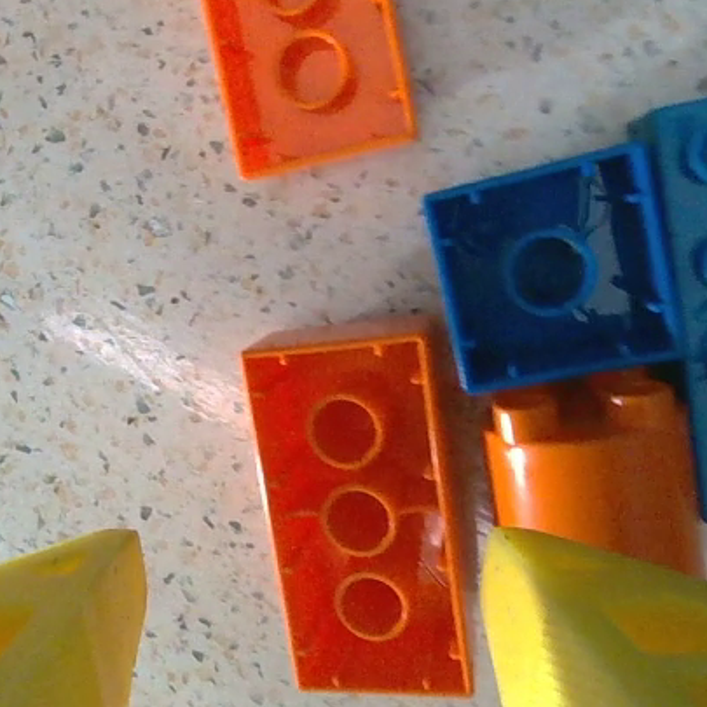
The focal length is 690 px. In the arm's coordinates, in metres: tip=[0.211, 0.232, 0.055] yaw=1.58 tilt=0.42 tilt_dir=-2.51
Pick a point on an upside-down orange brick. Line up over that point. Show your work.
Upside-down orange brick: pixel (360, 514)
Where the gripper would land: (349, 488)
Gap right in the image ≈ 0.001 m
Gap up in the image ≈ -0.006 m
Image right, in the arm's axes = (cos(yaw), sin(yaw)) = (cos(1.58), sin(1.58)) = (-0.009, 1.000)
Image up, in the arm's axes = (-sin(yaw), cos(yaw)) = (-1.000, -0.009)
Move = gap right × image right + gap up × image up = 0.001 × (-0.009, 1.000) + (-0.006) × (-1.000, -0.009) = (0.006, 0.001) m
Target = tip + move = (0.211, 0.232) + (0.006, 0.001) = (0.217, 0.233) m
Length of the move = √(0.006² + 0.001²) = 0.006 m
Lined up before moving (within 0.02 m)? 0.006 < 0.02, so yes
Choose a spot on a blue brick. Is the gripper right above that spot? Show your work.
Blue brick: pixel (552, 269)
Where the gripper would land: (349, 488)
Gap right in the image ≈ 0.031 m
Gap up in the image ≈ 0.039 m
Image right, in the arm's axes = (cos(yaw), sin(yaw)) = (cos(1.58), sin(1.58)) = (-0.009, 1.000)
Image up, in the arm's axes = (-sin(yaw), cos(yaw)) = (-1.000, -0.009)
Move = gap right × image right + gap up × image up = 0.031 × (-0.009, 1.000) + 0.039 × (-1.000, -0.009) = (-0.039, 0.031) m
Target = tip + move = (0.211, 0.232) + (-0.039, 0.031) = (0.172, 0.263) m
Length of the move = √((-0.039)² + 0.031²) = 0.050 m
Lined up (within 0.02 m)? 0.050 ≥ 0.02, so no
